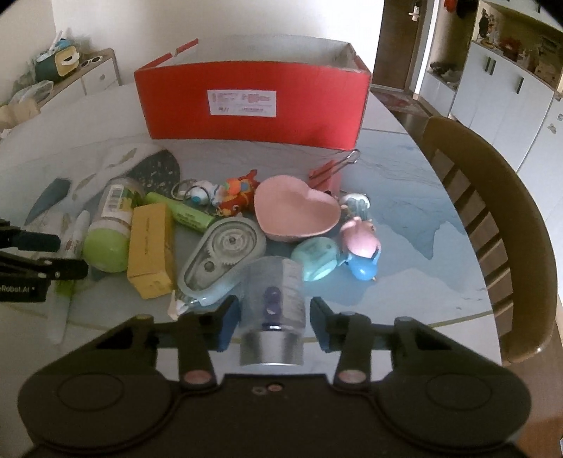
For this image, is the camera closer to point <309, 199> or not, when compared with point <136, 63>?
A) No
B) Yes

B)

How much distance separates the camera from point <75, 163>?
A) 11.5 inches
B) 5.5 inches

A)

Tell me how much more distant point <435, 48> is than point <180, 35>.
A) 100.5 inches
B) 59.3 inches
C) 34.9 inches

C)

